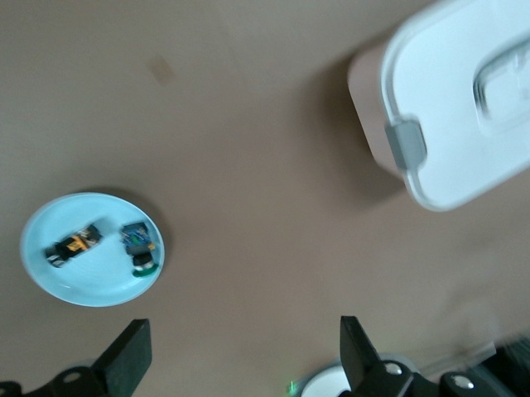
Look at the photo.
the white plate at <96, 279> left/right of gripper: left
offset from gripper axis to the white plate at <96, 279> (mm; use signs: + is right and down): -258, 87
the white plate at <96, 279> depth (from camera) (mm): 498
